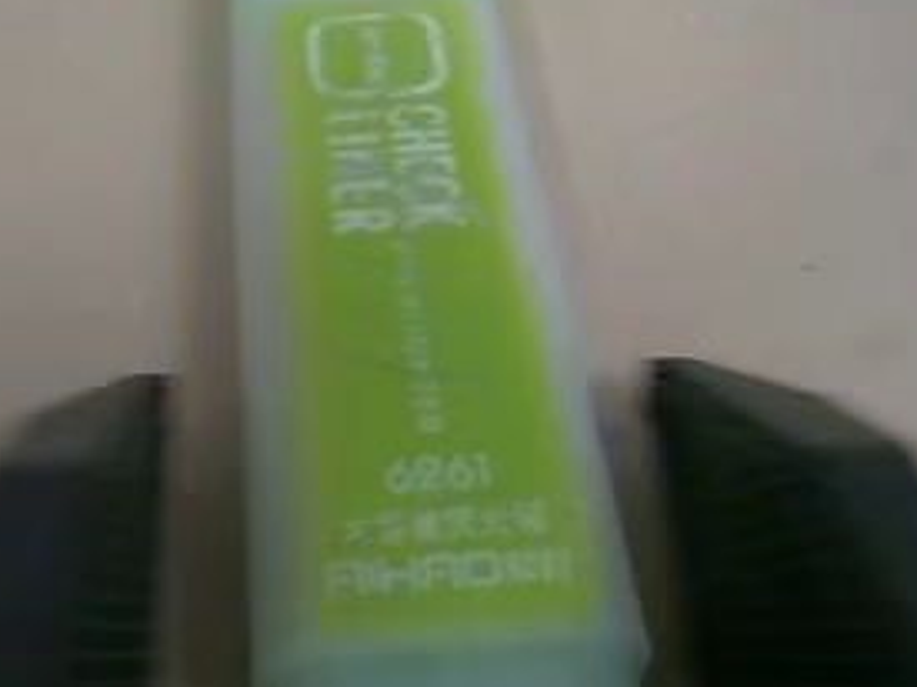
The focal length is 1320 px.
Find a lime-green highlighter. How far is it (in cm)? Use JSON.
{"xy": [448, 641], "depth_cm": 8.2}
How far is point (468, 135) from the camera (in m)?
0.11
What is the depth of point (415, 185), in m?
0.11
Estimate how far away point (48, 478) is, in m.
0.08
